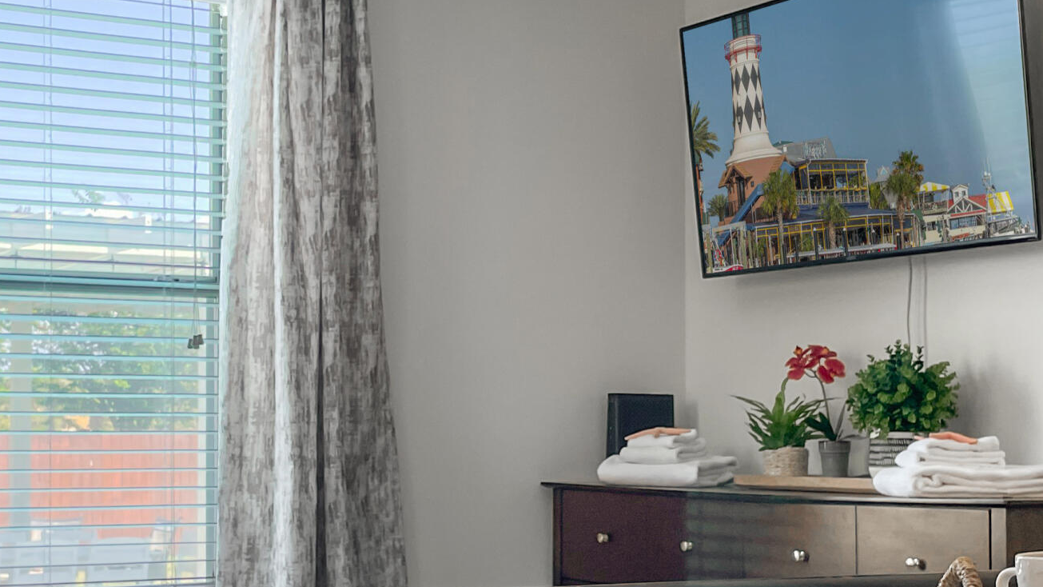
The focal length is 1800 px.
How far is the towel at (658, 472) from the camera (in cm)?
457.0
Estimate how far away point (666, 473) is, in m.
4.530
